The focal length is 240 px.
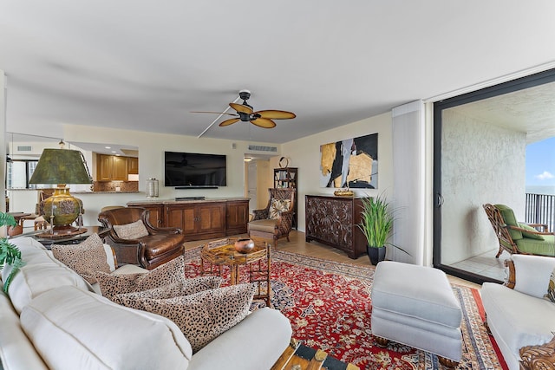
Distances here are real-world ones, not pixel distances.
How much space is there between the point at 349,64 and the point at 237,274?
223 cm

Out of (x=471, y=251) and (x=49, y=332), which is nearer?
(x=49, y=332)

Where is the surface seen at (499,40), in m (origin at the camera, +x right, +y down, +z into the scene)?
(1.72, -1.12, 1.85)

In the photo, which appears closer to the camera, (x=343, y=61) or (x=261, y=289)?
(x=343, y=61)

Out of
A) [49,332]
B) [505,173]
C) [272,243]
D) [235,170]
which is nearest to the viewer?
[49,332]

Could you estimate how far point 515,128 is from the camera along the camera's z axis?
275 cm

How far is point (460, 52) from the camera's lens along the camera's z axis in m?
2.03

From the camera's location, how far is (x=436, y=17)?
1.60 meters

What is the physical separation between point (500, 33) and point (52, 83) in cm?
419

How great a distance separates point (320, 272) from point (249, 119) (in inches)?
84.6

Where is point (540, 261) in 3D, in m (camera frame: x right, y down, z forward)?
(1.85, 0.54, 1.69)

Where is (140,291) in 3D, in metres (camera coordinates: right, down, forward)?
(-0.59, 0.46, 1.03)

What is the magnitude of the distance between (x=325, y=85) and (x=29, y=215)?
18.0 ft

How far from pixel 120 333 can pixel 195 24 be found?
1.84 metres

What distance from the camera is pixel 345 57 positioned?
2105mm

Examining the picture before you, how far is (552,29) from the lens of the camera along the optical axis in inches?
68.5

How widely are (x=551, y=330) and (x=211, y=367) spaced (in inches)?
68.4

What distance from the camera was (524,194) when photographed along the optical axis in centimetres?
264

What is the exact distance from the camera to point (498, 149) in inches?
115

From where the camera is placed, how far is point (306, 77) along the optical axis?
2.50 m

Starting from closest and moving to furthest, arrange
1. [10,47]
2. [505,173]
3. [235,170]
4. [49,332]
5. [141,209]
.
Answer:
[49,332], [10,47], [505,173], [141,209], [235,170]

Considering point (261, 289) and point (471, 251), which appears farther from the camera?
point (471, 251)

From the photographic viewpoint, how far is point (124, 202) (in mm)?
4801
